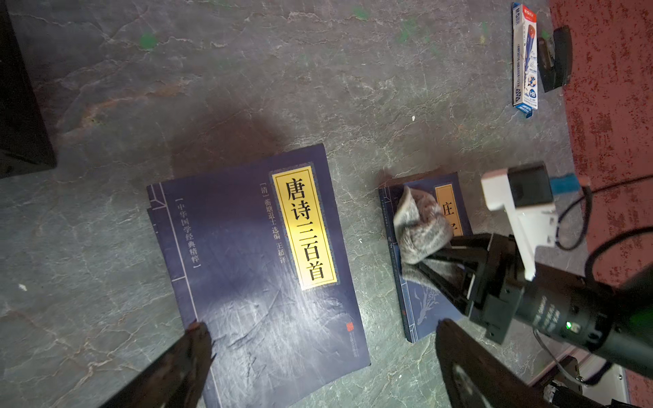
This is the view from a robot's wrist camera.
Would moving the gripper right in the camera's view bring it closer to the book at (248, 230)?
no
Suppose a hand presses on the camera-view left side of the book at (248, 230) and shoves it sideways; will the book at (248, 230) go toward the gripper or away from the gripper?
toward the gripper
